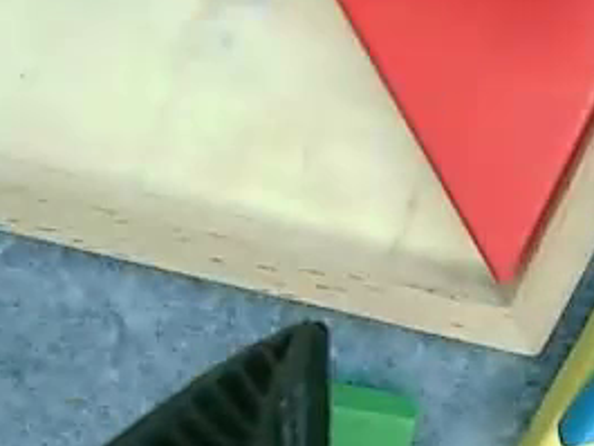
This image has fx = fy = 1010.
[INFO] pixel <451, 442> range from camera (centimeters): 20.5
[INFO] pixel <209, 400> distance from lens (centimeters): 10.8
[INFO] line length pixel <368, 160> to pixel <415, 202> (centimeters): 1.1
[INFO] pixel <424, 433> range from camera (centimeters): 20.4
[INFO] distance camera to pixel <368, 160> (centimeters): 16.4
